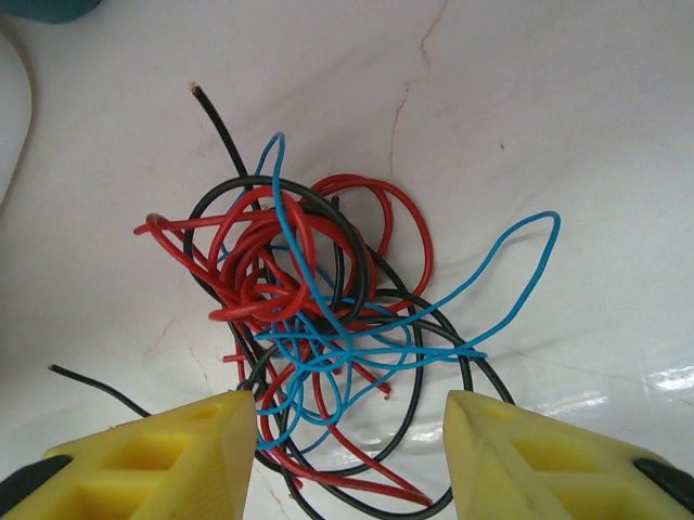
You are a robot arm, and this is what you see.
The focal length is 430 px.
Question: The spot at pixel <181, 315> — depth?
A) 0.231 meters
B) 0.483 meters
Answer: A

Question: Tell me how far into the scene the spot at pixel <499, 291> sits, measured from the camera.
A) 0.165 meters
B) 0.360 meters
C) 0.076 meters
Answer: A

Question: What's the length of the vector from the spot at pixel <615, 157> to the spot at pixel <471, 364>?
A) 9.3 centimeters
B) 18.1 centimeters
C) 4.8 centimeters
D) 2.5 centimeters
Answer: A

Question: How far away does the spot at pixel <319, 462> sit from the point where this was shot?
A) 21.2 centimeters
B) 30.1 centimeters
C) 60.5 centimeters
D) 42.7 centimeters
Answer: A

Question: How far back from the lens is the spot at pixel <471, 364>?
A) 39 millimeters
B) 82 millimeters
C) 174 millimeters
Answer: C

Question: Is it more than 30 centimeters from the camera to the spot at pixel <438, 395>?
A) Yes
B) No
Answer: B

